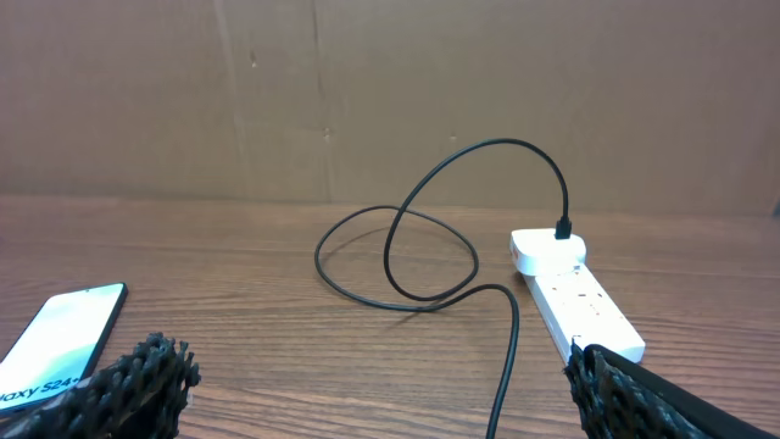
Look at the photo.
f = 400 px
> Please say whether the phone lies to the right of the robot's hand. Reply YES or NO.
NO
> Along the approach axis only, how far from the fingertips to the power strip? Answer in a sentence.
That'd be 204 mm.
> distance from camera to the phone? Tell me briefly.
About 343 mm from the camera.
